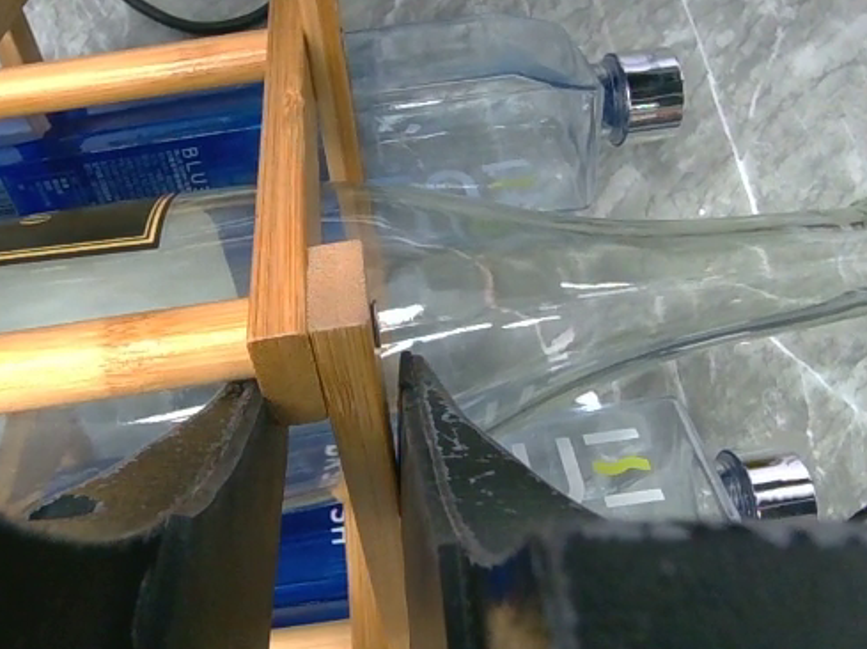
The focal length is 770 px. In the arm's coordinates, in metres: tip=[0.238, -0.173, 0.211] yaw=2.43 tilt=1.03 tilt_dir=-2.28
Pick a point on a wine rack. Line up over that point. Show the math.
Wine rack: pixel (289, 337)
Spot straight below the gripper: (347, 369)
Error right in the picture ≈ -0.006 m
Error up in the picture ≈ 0.003 m
Picture right, in the arm's axes = (cos(yaw), sin(yaw)) = (cos(2.43), sin(2.43)) = (-0.757, 0.653)
Picture up, in the arm's axes = (-sin(yaw), cos(yaw)) = (-0.653, -0.757)
Move = error right · picture right + error up · picture up = -0.006 · (-0.757, 0.653) + 0.003 · (-0.653, -0.757) = (0.003, -0.006) m
New position = tip + move = (0.238, -0.173) + (0.003, -0.006) = (0.241, -0.179) m
Length of the move = √(0.003² + (-0.006)²) = 0.007 m
Lined up before moving (within 0.02 m)? 0.007 < 0.02, so yes
